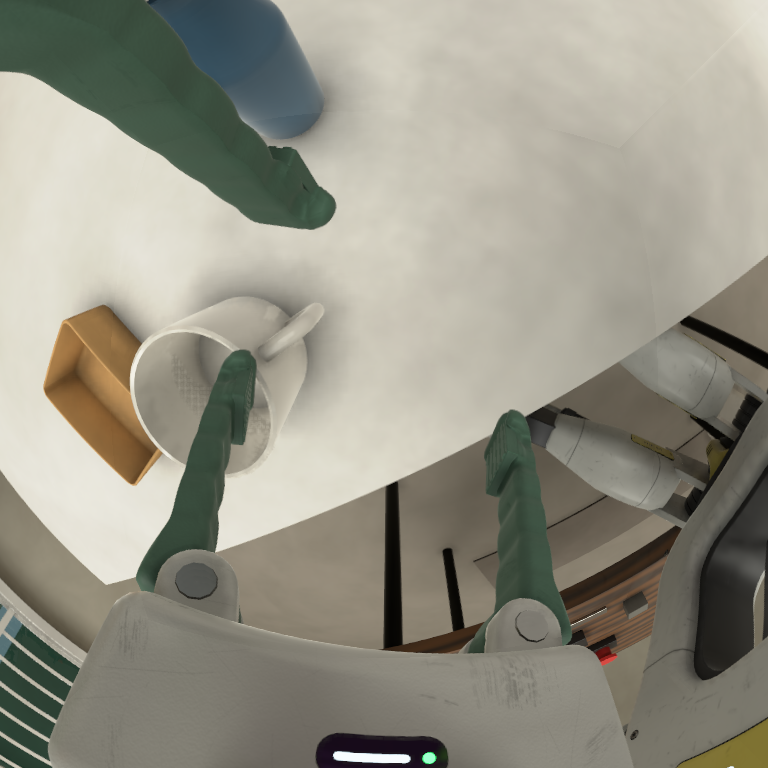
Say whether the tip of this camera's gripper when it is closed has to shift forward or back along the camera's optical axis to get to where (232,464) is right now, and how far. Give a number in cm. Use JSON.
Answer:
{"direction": "forward", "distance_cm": 5.1}

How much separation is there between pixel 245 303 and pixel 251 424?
0.101 m

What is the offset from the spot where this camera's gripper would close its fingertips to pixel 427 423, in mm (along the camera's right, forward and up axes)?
(43, 137, -24)

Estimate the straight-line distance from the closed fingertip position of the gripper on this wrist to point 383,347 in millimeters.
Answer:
116

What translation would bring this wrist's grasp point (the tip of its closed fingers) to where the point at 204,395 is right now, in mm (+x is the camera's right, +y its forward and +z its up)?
(-154, 102, 2)

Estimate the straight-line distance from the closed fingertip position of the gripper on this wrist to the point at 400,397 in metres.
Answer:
0.128

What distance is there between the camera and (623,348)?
279 mm

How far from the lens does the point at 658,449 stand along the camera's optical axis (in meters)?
0.453

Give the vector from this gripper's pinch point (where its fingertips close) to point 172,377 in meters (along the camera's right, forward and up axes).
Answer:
(-0.163, 0.065, 0.017)

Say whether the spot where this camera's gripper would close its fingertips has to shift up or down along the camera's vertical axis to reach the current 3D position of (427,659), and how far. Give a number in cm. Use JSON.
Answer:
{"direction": "down", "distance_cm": 3.6}

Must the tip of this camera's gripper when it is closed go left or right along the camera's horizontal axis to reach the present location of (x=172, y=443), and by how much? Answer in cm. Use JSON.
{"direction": "left", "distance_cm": 15.1}

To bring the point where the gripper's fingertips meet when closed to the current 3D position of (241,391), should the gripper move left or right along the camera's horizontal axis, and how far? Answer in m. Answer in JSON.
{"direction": "left", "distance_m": 0.054}

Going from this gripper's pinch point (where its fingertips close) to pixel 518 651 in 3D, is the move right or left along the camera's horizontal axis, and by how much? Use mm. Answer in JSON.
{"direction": "right", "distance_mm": 31}

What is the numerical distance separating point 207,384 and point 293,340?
5.78 inches

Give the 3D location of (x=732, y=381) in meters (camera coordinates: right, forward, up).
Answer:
(0.533, 0.343, 0.004)

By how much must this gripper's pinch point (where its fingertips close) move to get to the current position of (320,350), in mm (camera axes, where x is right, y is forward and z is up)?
(-49, 110, 40)

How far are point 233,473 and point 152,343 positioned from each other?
0.333 ft

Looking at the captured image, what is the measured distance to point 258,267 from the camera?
257 mm

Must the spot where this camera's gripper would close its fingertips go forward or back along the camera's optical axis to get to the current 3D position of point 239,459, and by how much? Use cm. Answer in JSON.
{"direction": "forward", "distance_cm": 5.5}

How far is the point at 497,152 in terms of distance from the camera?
216 mm
